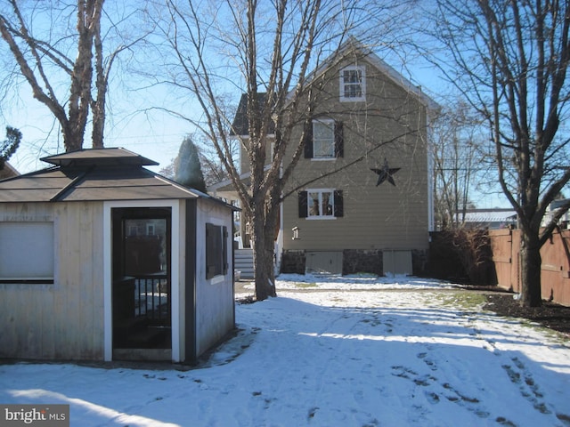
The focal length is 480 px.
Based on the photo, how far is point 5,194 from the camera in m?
6.41

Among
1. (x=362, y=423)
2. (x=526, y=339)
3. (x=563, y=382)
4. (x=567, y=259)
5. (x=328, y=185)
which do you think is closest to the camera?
(x=362, y=423)

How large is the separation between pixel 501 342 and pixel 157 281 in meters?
6.07

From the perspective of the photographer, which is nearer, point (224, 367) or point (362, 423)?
point (362, 423)

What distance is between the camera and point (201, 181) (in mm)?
22219

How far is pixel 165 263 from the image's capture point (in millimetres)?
8430

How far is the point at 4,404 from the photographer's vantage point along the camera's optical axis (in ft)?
15.4

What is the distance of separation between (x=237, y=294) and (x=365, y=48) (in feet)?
24.7

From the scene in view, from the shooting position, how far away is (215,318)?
7531 mm

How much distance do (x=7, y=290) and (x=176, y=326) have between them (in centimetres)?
230

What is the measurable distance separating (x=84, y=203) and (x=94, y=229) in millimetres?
381

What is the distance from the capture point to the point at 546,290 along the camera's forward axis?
37.9 feet

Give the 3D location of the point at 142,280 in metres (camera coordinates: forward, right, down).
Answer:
(9.35, -2.78, 1.31)

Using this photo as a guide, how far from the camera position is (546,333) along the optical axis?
795cm

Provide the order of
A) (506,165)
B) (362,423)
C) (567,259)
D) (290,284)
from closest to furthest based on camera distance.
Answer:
(362,423) → (567,259) → (506,165) → (290,284)

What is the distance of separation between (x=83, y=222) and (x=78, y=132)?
238 inches

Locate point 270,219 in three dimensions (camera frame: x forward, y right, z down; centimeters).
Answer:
(1249, -38, 15)

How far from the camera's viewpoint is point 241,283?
17297 mm

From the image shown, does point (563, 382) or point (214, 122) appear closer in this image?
point (563, 382)

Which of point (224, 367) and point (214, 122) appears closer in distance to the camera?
point (224, 367)

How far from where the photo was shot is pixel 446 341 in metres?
7.62

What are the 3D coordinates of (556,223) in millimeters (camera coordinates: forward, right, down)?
(9953, 5621, 212)

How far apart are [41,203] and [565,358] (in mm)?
7272
